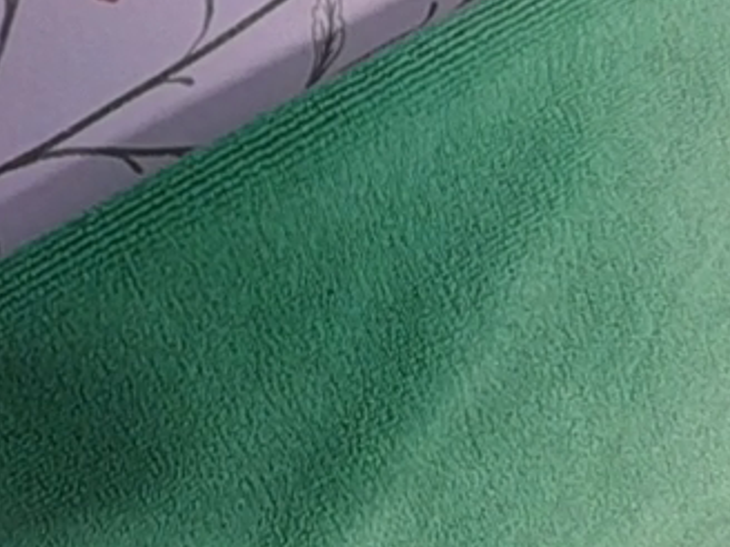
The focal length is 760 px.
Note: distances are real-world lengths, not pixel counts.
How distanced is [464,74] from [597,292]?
48 millimetres

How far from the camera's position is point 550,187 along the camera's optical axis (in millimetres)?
133

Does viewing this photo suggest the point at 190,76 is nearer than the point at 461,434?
Yes

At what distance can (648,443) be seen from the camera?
0.501 feet

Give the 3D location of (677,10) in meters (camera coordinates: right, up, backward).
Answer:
(0.064, 0.050, -0.138)

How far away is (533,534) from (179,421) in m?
0.076

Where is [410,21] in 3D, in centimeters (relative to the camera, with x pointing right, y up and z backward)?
(0.9, 4.3, -12.5)

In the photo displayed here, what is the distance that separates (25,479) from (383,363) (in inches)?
2.44

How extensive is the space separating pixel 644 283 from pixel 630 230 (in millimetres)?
11

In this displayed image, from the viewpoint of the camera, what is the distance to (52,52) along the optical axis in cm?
10.6

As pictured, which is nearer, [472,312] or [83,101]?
[83,101]

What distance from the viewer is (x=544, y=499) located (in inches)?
5.69

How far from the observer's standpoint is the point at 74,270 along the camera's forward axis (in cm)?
10.9

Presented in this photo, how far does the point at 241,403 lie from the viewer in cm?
12.0

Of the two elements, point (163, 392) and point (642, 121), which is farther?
point (642, 121)

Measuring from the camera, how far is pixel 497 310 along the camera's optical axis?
0.434 ft

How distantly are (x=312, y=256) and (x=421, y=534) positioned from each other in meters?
0.057

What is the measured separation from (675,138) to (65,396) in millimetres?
121

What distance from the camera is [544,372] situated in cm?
13.8

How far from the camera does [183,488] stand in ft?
0.392

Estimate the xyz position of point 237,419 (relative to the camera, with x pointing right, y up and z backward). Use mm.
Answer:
(-20, -24, -120)
